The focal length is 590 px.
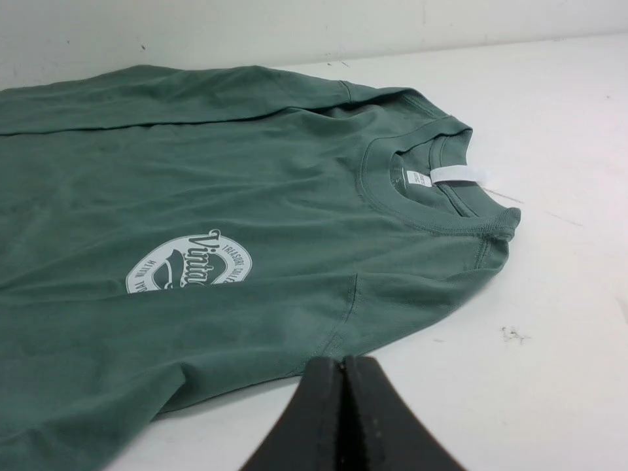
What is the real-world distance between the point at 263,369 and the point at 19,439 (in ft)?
0.39

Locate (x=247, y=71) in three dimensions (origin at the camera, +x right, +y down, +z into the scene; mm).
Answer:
(-68, -167, 610)

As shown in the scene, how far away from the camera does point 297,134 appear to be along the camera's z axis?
541mm

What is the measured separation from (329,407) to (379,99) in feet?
1.71

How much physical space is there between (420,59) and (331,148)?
10.07 inches

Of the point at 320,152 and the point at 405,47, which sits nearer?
the point at 320,152

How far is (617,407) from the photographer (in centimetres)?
27.3

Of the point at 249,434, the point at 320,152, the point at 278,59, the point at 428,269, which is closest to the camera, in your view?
the point at 249,434

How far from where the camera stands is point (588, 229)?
389 mm

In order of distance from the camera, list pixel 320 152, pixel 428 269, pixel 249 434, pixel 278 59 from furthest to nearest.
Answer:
pixel 278 59 → pixel 320 152 → pixel 428 269 → pixel 249 434

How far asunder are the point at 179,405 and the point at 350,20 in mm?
541

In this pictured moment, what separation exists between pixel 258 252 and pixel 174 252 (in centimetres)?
5.6

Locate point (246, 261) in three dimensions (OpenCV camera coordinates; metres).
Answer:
(-0.044, 0.017, 0.386)

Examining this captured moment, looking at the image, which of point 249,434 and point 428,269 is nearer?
point 249,434

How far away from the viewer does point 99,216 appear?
43.3cm

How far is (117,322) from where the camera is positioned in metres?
0.34

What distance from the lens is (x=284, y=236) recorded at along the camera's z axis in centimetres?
40.7

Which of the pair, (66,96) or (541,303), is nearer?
(541,303)

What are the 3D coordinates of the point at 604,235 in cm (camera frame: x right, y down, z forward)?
(18.8, 0.0, 38.3)

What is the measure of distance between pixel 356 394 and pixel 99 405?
0.763 ft

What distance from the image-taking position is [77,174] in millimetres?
481

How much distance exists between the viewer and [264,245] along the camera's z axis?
1.310 ft

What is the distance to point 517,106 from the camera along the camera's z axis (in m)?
0.56
